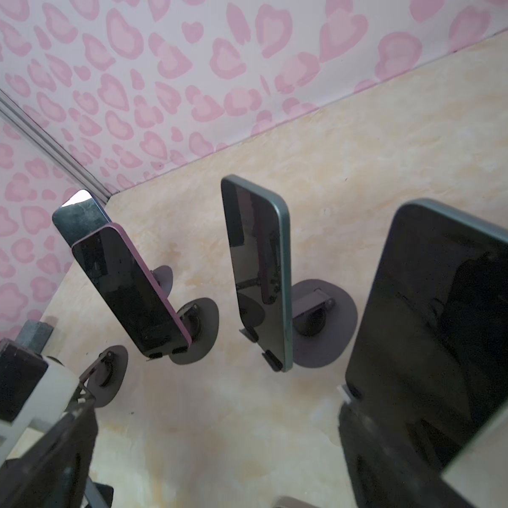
For a straight-on approach to the phone at (255, 210), shift the end effector 3 centimeters right and 3 centimeters up.
